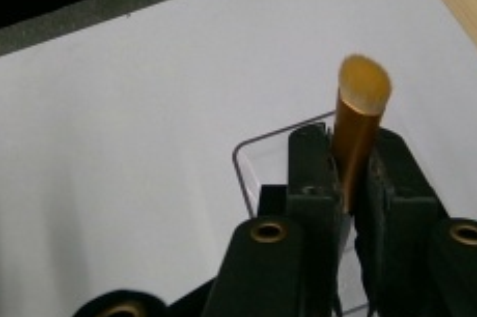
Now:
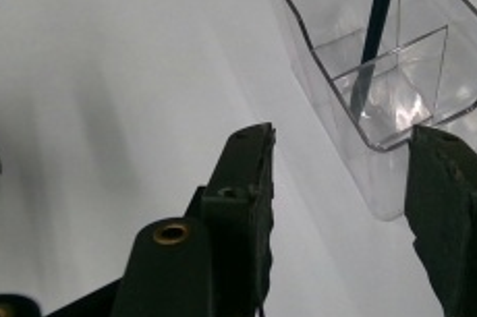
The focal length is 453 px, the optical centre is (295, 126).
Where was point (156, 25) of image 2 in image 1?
[135, 138]
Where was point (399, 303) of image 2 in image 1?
out of view
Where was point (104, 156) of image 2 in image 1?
[67, 289]
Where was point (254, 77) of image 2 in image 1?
[228, 223]
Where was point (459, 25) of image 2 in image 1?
hidden
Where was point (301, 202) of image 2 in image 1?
out of view
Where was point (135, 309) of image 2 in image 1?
on the gripper
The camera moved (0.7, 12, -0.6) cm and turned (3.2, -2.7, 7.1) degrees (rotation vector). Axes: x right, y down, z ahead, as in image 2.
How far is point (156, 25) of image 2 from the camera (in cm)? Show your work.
In image 1: (135, 138)
Lens distortion: small
Without the rotation = (135, 138) rotated by (-3.2, 2.7, -7.1) degrees = (162, 181)
Parallax in y = 181 − 25 = 156 px
Pixels from centre = 181 − 126 = 55 px
Depth = (focal length × move down − pixels from centre × move ahead) ÷ parallax = (453 × 12 − 55 × (-0.6)) ÷ 156 = (5436 − (-33)) ÷ 156 = 5469 ÷ 156 = 35.1 cm
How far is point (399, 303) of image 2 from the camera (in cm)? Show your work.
In image 1: out of view, so can't triangulate
Depth ≈ 22.2 cm
